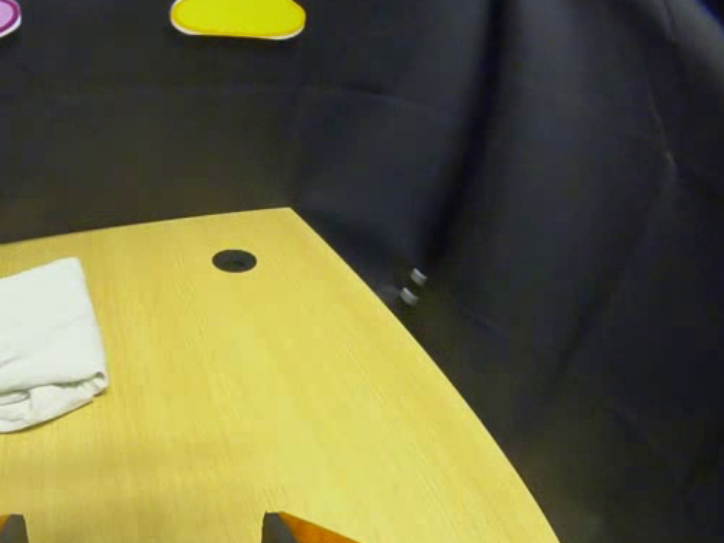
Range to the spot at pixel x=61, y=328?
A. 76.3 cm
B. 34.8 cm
B.
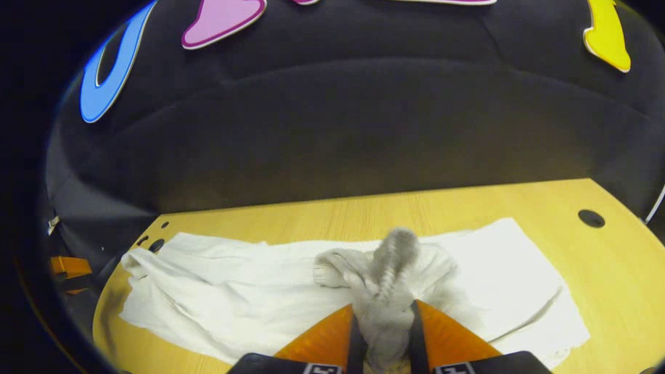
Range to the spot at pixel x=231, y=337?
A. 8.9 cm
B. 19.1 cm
B.
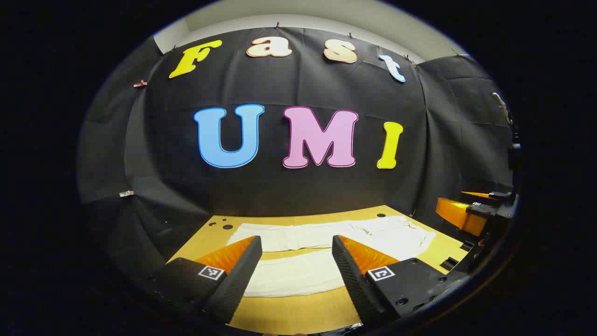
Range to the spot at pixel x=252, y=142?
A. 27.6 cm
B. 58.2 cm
B.
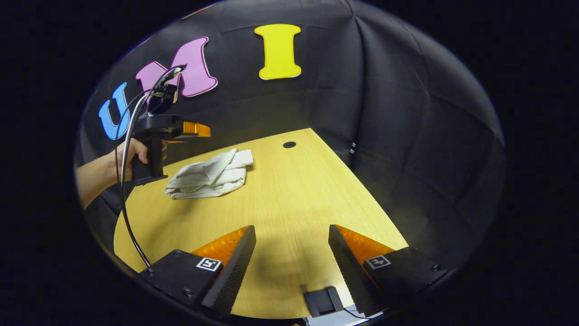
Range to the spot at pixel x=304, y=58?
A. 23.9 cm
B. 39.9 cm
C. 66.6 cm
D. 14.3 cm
B.
